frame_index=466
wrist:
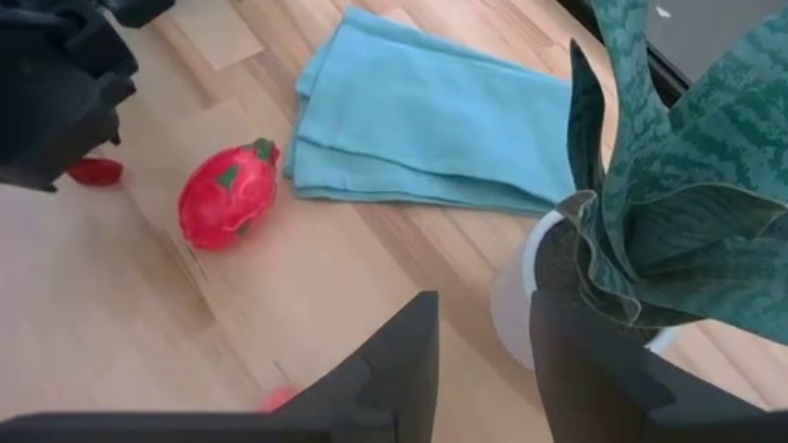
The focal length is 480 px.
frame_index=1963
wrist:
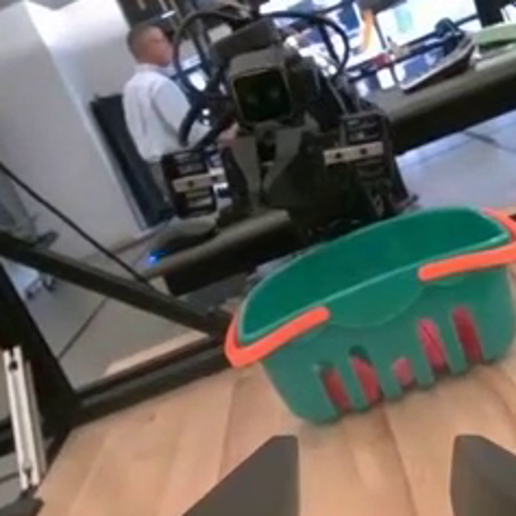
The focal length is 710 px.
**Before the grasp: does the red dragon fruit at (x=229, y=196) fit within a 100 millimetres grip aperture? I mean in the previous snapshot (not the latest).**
Yep

